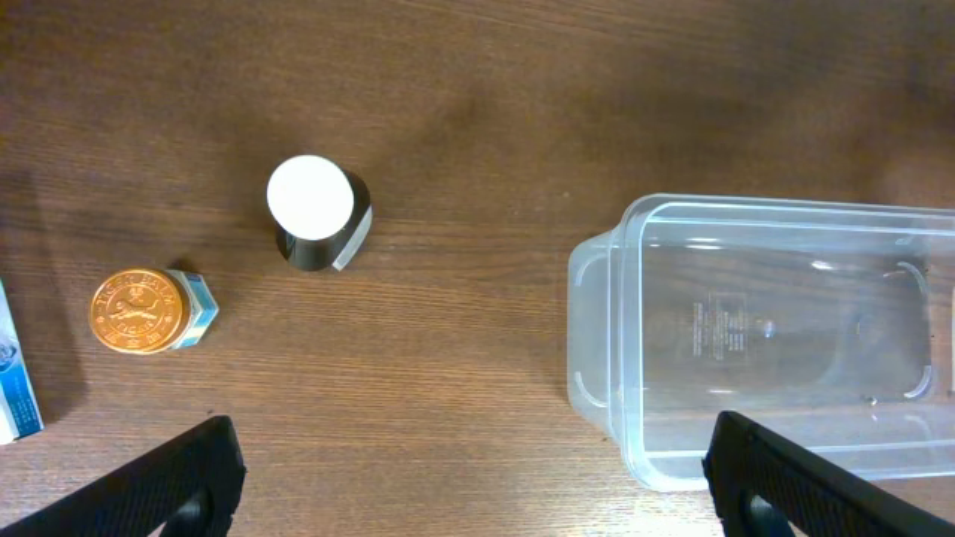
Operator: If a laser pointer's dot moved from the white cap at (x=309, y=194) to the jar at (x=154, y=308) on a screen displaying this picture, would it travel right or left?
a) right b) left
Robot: b
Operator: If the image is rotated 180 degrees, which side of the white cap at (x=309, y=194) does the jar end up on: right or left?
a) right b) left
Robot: a
